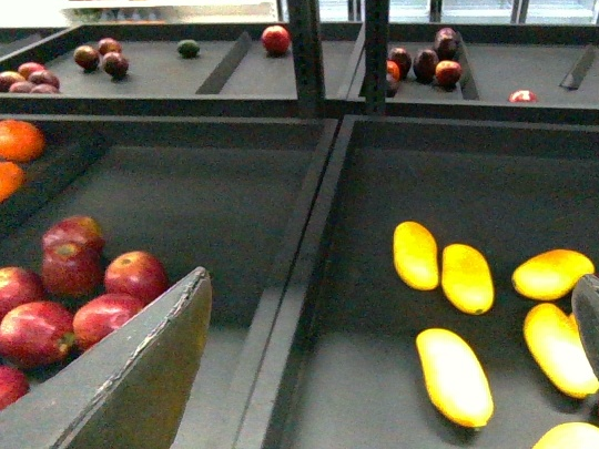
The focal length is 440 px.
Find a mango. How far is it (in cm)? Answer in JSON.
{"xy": [454, 376], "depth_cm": 46.2}
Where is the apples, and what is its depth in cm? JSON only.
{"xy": [72, 269], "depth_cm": 59.5}
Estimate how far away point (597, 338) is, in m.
0.09
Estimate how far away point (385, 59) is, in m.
0.85
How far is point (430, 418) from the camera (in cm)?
46.6
